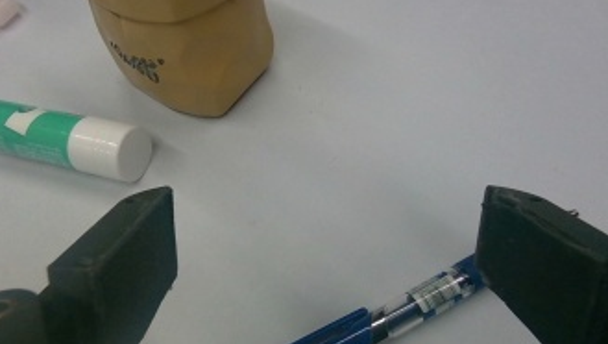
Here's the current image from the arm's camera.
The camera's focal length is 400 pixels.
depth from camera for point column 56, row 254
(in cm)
16.4 centimeters
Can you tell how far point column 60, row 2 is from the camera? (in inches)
10.3 inches
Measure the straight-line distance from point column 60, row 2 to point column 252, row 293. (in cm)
23.8 centimeters
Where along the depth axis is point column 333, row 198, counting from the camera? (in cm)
17.3 centimeters
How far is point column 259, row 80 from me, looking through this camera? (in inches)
8.4 inches
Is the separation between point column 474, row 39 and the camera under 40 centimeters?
Yes
